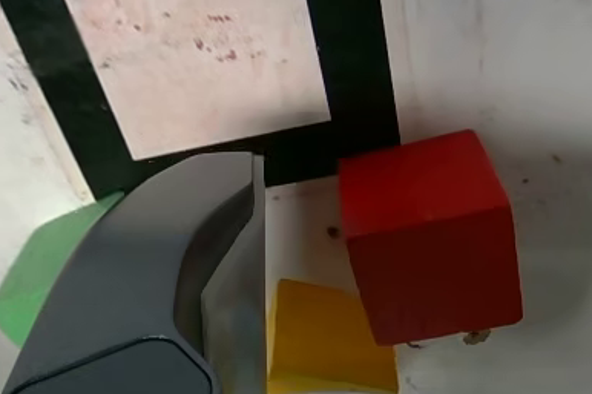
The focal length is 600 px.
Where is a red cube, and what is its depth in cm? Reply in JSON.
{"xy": [428, 233], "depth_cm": 13.5}
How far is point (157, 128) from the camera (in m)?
0.173
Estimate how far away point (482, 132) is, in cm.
16.4
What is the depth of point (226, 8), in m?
0.150
